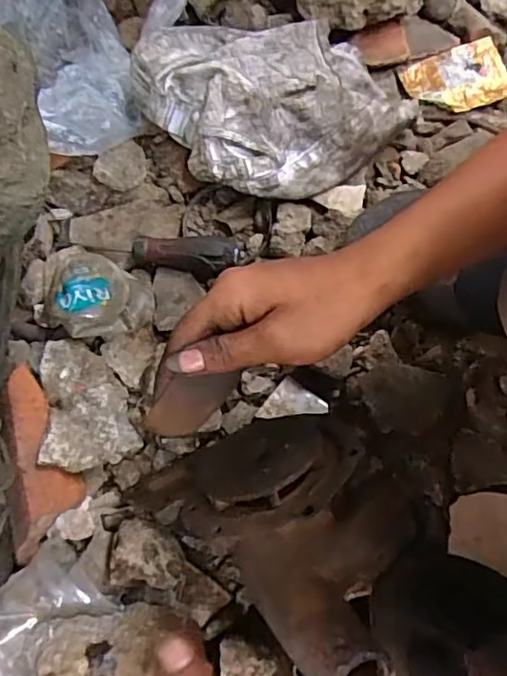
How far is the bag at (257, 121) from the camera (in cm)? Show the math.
Opposite edges: (143, 113), (413, 106)
Physical span ≈ 25.5 cm
Span in the image = √((413 - 143)² + (113 - 106)²) = 270 px
Focal length ≈ 600 px
Depth = focal length · physical span / span in the image = 600 · 25.5 / 270 = 56.7 cm
